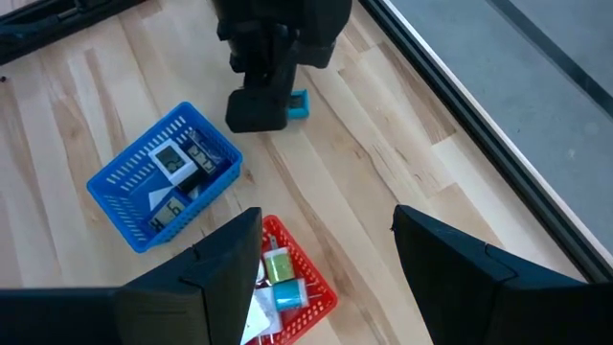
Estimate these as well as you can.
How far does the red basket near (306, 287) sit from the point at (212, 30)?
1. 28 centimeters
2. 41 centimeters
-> 2
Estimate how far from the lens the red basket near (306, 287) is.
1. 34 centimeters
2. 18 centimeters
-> 1
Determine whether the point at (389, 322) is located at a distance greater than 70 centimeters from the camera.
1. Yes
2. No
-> 2
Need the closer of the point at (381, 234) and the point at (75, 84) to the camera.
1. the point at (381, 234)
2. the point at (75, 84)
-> 1
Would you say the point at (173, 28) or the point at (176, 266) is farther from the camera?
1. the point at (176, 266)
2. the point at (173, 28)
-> 2
